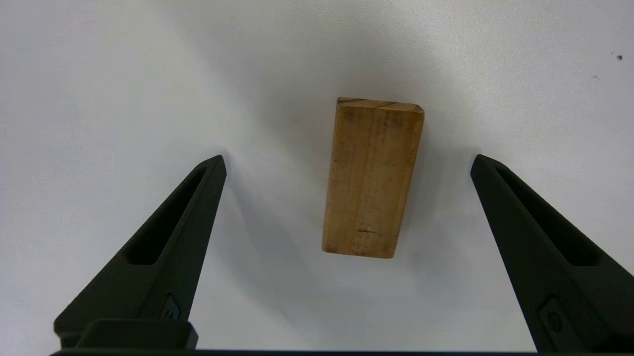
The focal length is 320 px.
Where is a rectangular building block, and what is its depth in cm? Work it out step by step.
Position in the image: (372, 178)
Edges: (329, 174), (411, 182)
Apparent size = √((411 − 329)² + (182 − 174)²) = 82 px
Physical size ≈ 2.9 cm
Distance = focal length × physical size ÷ apparent size = 320 × 2.9 ÷ 82 = 11.3 cm
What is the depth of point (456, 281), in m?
0.15
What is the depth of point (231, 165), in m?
0.13
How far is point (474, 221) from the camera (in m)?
0.14
